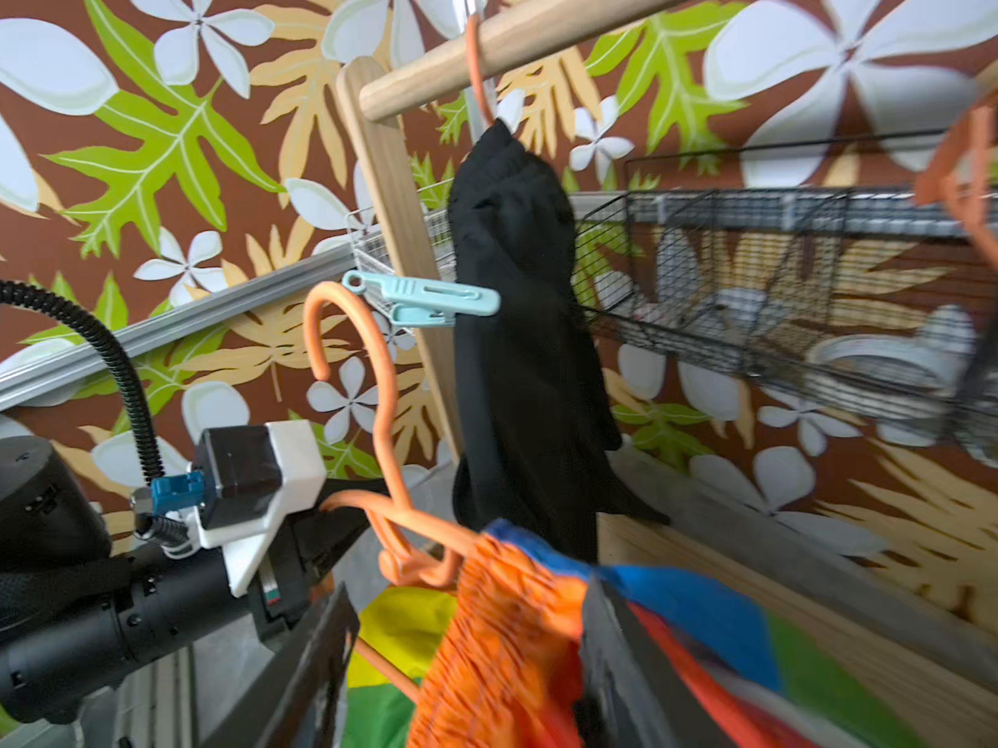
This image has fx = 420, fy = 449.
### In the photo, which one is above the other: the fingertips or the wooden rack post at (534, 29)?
the wooden rack post at (534, 29)

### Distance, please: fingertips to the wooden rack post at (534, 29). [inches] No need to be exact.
about 11 in

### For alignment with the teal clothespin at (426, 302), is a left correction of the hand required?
yes

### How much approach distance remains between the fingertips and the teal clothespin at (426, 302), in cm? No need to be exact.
about 14 cm

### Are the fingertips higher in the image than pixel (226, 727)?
yes

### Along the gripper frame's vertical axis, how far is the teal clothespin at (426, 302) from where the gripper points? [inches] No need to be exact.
up: 1 in

